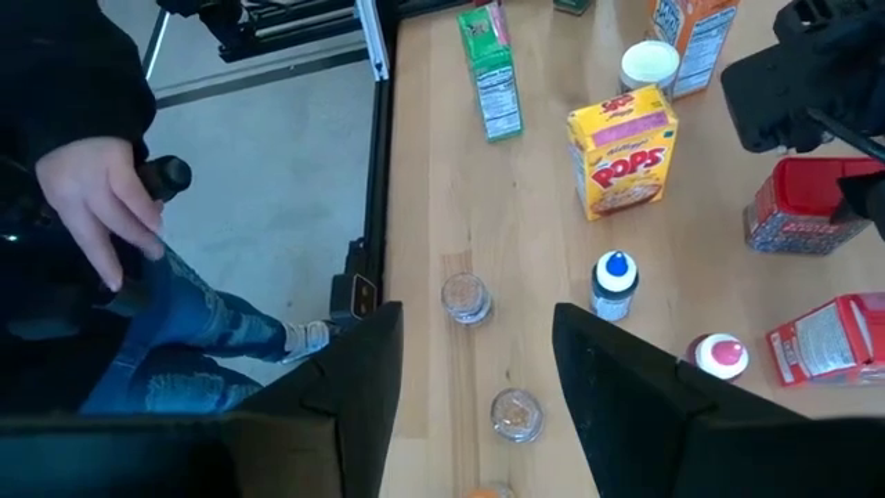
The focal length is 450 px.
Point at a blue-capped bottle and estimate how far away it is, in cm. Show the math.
Location: (616, 271)
Opposite edges: (592, 286), (636, 286)
Span in the image = 636 - 592 = 44 px
True span ~ 3.1 cm
Depth = focal length * true span / span in the image = 450 * 3.1 / 44 = 31.7 cm
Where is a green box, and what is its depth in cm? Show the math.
Location: (484, 36)
Opposite edges: (472, 77), (513, 67)
Span in the image = sqrt((513 - 472)**2 + (77 - 67)**2) = 42 px
True span ~ 3.8 cm
Depth = focal length * true span / span in the image = 450 * 3.8 / 42 = 40.7 cm
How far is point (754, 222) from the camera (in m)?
0.378
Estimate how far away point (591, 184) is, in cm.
38.7
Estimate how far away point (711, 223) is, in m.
0.413
